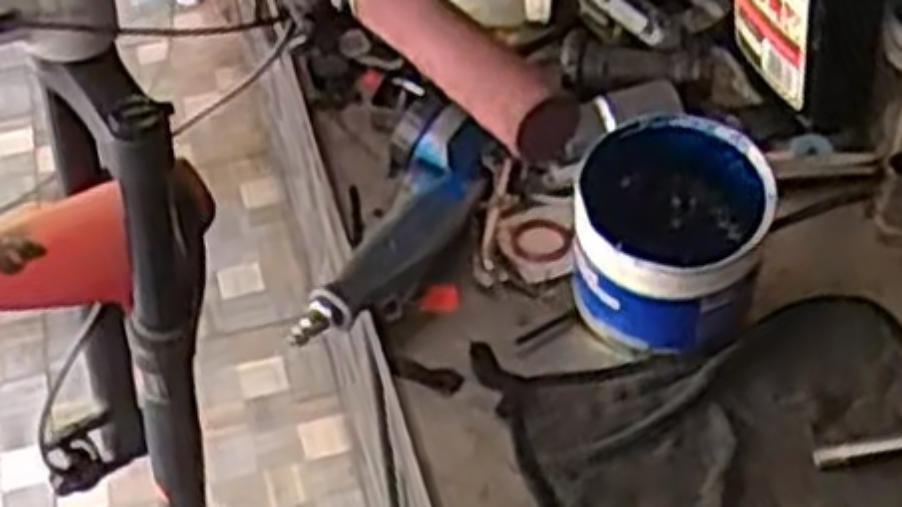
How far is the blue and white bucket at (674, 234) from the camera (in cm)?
73.6
